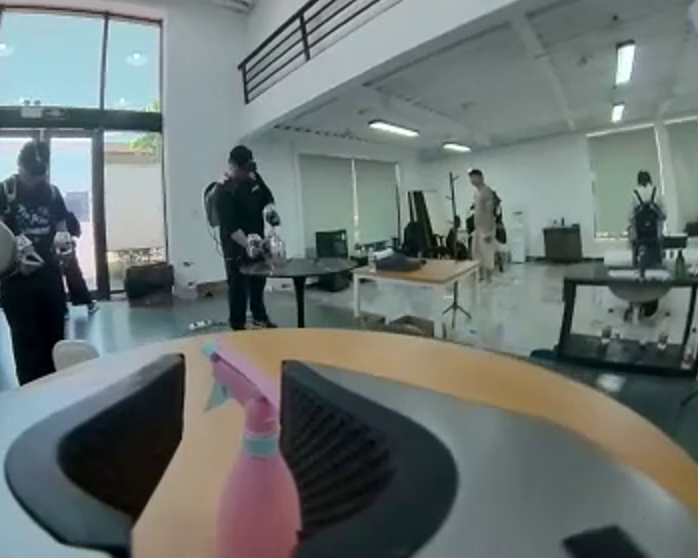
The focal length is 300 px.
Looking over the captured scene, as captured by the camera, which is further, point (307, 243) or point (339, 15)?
point (307, 243)

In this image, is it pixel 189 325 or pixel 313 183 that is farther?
pixel 313 183

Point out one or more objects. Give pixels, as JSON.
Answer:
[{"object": "spray bottle", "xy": [257, 493]}]

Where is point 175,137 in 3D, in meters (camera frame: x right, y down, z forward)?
(-2.140, -1.796, 3.103)

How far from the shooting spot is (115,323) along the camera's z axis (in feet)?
7.693

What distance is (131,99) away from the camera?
2712 millimetres

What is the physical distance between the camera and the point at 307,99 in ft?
8.922

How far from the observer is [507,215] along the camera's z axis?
604.7 cm

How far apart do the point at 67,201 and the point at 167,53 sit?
7.995 ft

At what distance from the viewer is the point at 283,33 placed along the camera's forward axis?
289.5 cm

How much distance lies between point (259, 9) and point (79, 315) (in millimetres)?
4767

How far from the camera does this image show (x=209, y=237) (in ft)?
11.886

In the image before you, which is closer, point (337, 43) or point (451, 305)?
point (337, 43)

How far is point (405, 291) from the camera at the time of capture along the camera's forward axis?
14.796 ft

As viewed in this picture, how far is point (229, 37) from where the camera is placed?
3.332 m

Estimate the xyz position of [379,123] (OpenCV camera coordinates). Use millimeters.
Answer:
(475, -1940, 3649)

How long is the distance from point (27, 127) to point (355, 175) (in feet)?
17.289

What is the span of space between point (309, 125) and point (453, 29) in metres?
2.898
